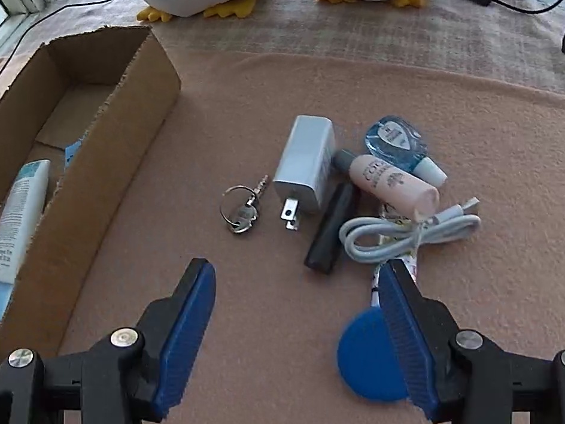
**To slide the pink bottle @ x=395, y=186 to the horizontal centre of the photo, which way should it move, left or right?**
left

**Which way would a fan aimed from the pink bottle @ x=395, y=186 at the white charger plug push the air, right or left as seen by the camera?**
left

